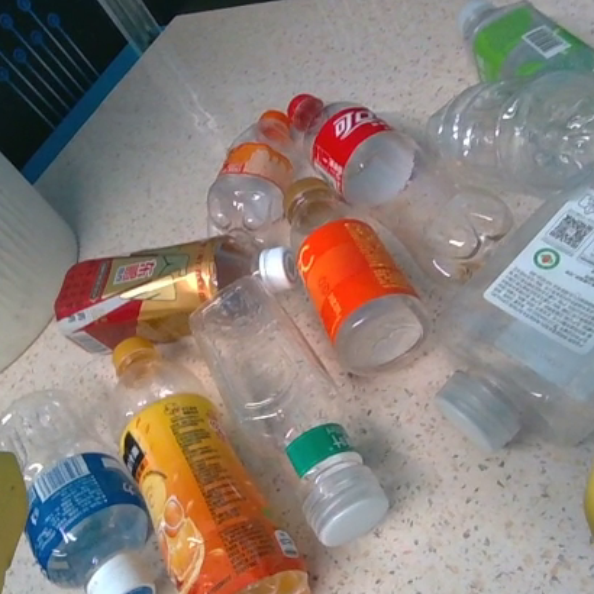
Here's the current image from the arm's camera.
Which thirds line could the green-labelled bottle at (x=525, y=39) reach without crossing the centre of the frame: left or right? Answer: right
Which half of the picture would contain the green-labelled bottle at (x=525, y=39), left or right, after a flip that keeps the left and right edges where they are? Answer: right
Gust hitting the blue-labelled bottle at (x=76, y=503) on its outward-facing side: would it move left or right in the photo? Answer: right
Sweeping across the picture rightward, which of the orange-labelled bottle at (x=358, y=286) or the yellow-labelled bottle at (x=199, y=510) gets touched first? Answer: the yellow-labelled bottle
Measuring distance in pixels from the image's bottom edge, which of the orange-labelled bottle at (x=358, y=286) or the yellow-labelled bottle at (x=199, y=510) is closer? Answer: the yellow-labelled bottle
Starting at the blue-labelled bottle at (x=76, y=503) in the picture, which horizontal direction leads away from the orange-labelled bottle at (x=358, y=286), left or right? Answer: left
